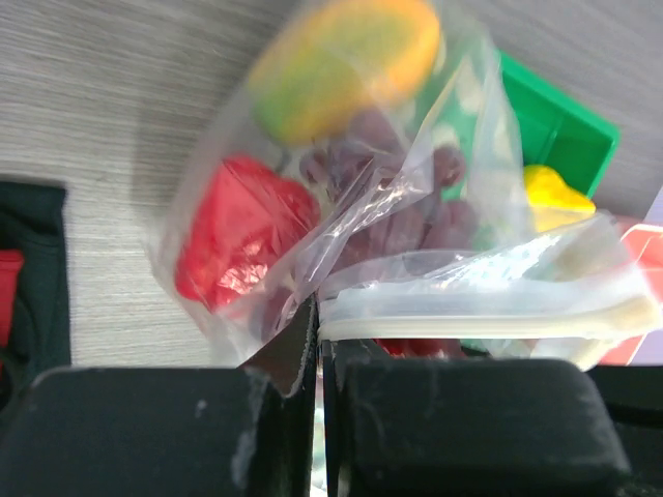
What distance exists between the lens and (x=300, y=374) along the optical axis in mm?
76

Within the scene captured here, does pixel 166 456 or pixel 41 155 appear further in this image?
pixel 41 155

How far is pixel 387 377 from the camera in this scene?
3.4 centimetres

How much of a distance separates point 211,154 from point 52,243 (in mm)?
108

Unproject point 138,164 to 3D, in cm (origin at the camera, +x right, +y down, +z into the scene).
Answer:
(-12.4, -5.5, 25.9)

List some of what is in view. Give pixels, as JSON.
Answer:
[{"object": "white zip strip", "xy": [487, 312]}]

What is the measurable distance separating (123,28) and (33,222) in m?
0.12

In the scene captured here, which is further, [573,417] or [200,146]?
[200,146]

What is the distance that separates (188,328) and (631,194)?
0.62 m

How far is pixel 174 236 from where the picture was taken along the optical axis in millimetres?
282

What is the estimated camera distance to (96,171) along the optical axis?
0.25 m

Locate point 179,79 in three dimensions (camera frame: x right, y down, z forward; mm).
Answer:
(-94, -106, 250)

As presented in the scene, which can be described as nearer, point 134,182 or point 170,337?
point 134,182

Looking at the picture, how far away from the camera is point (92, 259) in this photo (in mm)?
269

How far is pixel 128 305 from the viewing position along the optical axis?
11.57 inches

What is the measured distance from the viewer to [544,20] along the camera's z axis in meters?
0.37

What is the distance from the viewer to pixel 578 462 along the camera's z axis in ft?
0.10

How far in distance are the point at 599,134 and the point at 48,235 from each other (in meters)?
0.46
